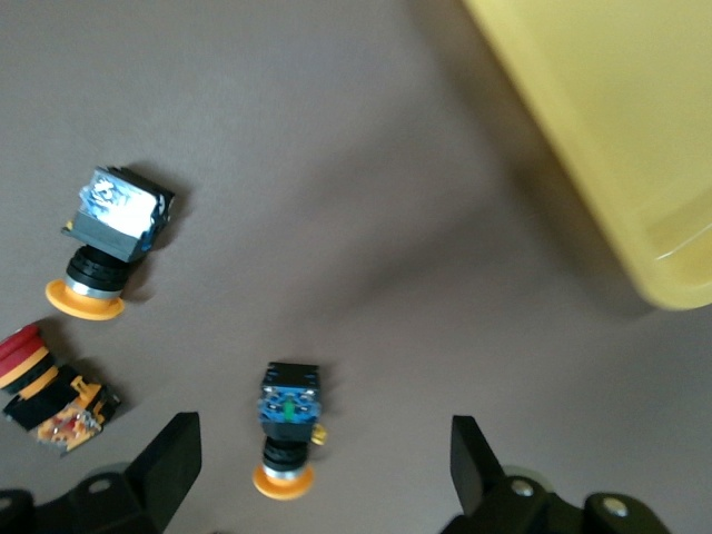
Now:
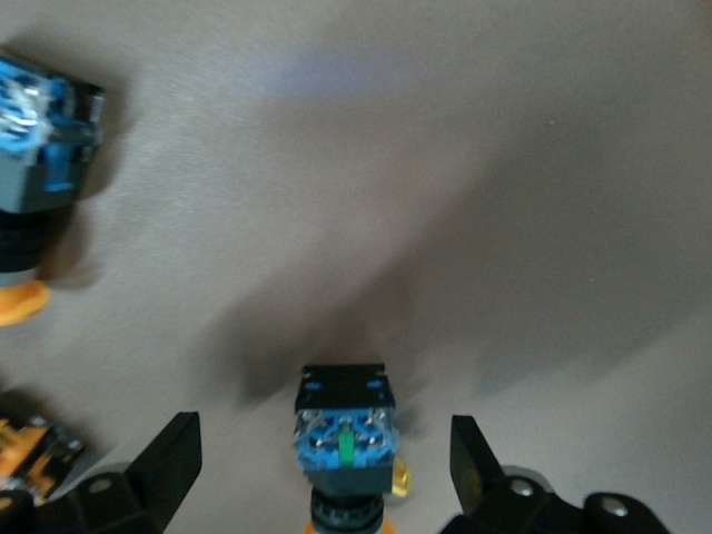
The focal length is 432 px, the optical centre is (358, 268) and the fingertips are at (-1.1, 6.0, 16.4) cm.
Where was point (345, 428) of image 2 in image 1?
[289, 399]
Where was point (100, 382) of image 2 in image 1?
[140, 360]
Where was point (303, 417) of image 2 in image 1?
[265, 390]
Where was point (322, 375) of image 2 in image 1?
[279, 368]
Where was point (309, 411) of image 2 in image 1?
[269, 386]
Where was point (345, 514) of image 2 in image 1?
[283, 453]
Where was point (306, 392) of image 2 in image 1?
[269, 376]
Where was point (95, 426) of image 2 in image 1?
[130, 388]
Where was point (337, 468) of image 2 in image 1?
[282, 423]
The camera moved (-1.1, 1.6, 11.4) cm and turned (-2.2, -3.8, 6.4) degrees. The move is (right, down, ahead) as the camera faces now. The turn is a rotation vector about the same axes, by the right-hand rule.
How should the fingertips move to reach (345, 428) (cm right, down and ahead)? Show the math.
Same point in image 1: (289, 399)
Lens distortion: small
Corrected for the turn = (289, 399) rotated by (2.2, 3.8, -6.4) degrees = (332, 385)
Shift in y = 385 − 428 = -43 px
Pixels from centre = 385 − 268 = 117 px
Depth = (focal length × move down − pixels from centre × move ahead) ÷ shift = (432 × 1.6 − 117 × 11.4) ÷ (-43) = (691.2 − 1333.8) ÷ (-43) = -642.6 ÷ (-43) = 14.9 cm
Right of the camera = (x − centre x) × depth ÷ focal length = (345 − 358) × 14.9 ÷ 432 = -0.4 cm
Down from the camera = (y − centre y) × depth ÷ focal length = (428 − 268) × 14.9 ÷ 432 = 5.5 cm
From the fingertips = (right, down, depth) − fingertips = (-0.4, 5.5, 14.9) − (-1.1, 6.0, 16.4) = (0.7, -0.5, -1.5) cm
Between the fingers? yes
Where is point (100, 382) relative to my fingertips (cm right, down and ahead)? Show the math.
Same point in image 1: (140, 360)
Lens distortion: small
Corrected for the turn = (140, 360) rotated by (2.2, 3.8, -6.4) degrees = (187, 362)
Shift in x = 187 − 100 = 87 px
Pixels from centre = 187 − 358 = -171 px
Depth = (focal length × move right − pixels from centre × move ahead) ÷ shift = (432 × (-1.1) − (-171) × 11.4) ÷ 87 = (-475.2 − (-1949.4)) ÷ 87 = 1474.2 ÷ 87 = 16.9 cm
Right of the camera = (x − centre x) × depth ÷ focal length = (100 − 358) × 16.9 ÷ 432 = -10.1 cm
Down from the camera = (y − centre y) × depth ÷ focal length = (382 − 268) × 16.9 ÷ 432 = 4.5 cm
From the fingertips = (right, down, depth) − fingertips = (-10.1, 4.5, 16.9) − (-1.1, 6.0, 16.4) = (-9.0, -1.5, 0.5) cm
Between the fingers? no
